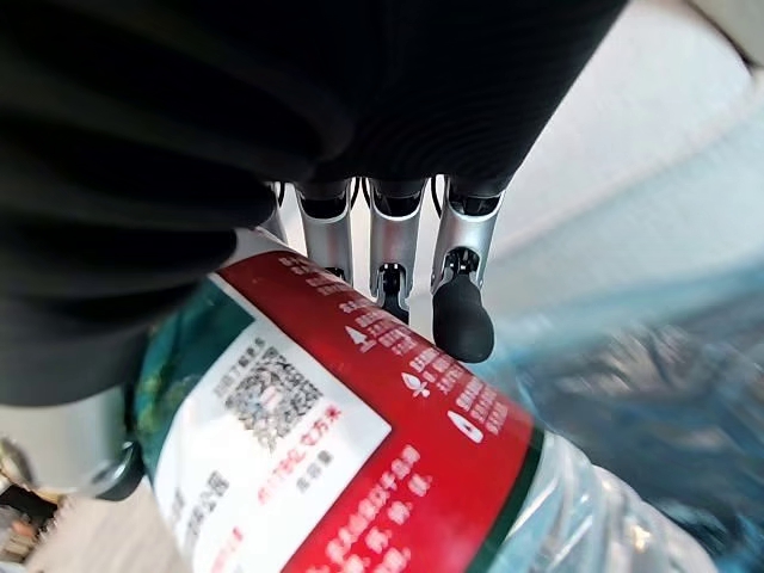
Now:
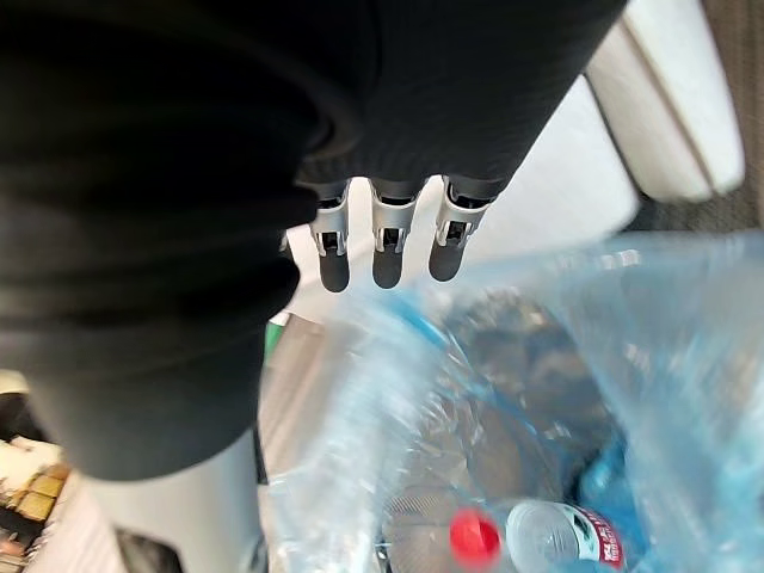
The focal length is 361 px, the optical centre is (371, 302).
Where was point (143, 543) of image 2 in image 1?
moved
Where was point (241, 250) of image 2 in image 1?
on the gripper
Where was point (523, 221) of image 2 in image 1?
[631, 281]
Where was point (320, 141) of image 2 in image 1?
on the gripper
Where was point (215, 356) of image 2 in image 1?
on the gripper
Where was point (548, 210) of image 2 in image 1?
[667, 270]
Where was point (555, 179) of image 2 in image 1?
[686, 233]
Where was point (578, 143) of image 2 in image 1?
[726, 191]
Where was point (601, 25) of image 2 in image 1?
on the gripper
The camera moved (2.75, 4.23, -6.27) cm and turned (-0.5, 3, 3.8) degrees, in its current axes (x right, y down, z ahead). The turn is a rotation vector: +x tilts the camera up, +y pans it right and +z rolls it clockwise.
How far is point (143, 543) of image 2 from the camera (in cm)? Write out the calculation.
Same point in image 1: it moved, so can't triangulate
Depth by eye ≈ 6.5 cm
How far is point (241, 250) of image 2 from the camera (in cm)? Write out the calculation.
Same point in image 1: it moves with the camera, so can't triangulate
Depth by eye ≈ 5.5 cm
